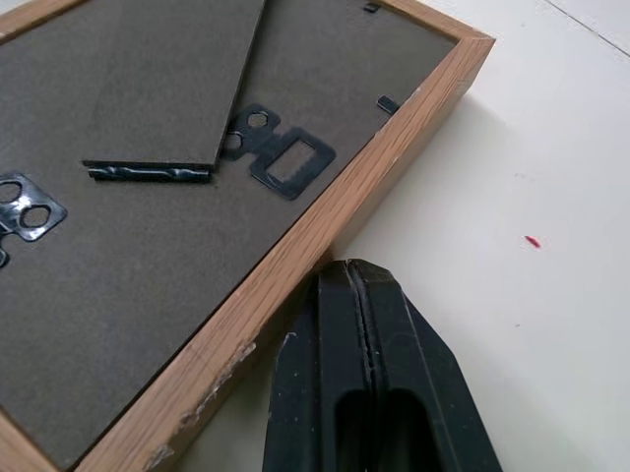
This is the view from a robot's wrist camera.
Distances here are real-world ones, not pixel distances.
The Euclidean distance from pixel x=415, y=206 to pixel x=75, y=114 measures 0.10m.
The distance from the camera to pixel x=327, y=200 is 0.09m.
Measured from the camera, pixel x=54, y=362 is 0.07m away.
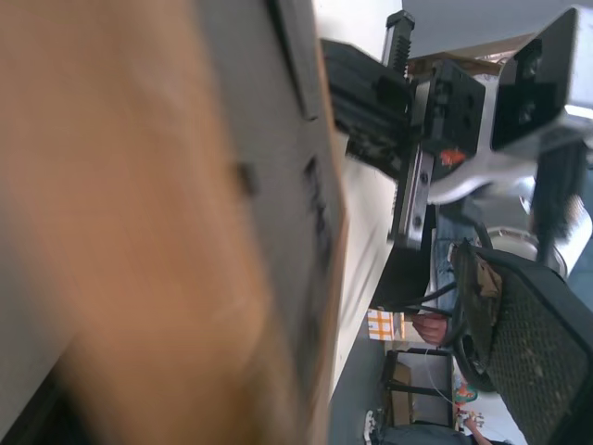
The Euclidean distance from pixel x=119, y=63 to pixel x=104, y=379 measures 0.05m.
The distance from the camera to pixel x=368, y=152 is 0.18m.
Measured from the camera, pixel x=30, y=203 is 0.06m away.
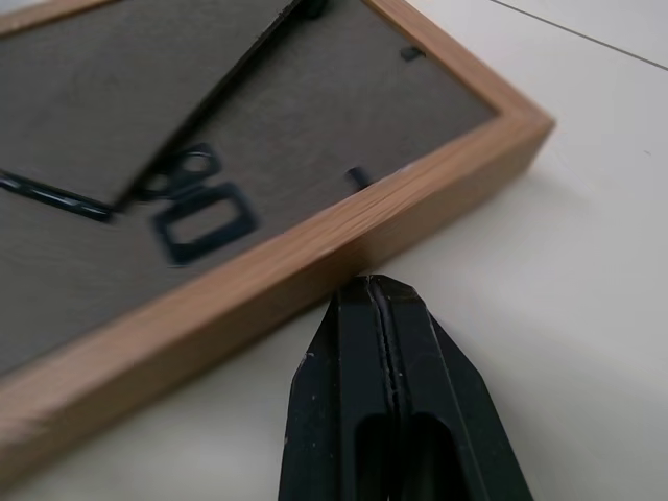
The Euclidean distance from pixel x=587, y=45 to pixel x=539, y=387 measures 0.14m.
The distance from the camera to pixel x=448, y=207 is 0.10m.
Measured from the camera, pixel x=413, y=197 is 0.09m away.
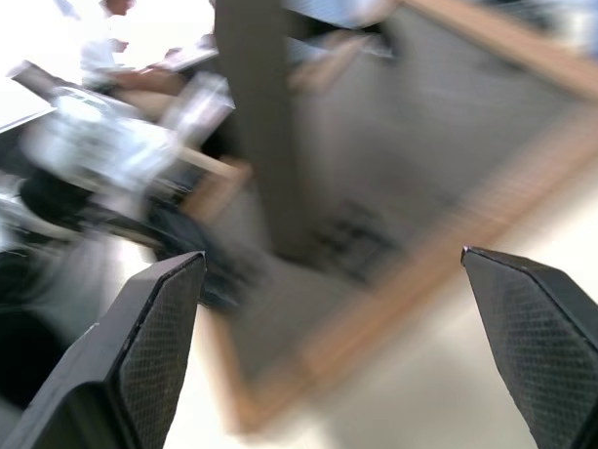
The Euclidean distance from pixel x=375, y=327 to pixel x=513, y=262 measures 0.12m.
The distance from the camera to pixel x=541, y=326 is 0.07m.
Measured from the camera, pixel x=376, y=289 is 0.21m away.
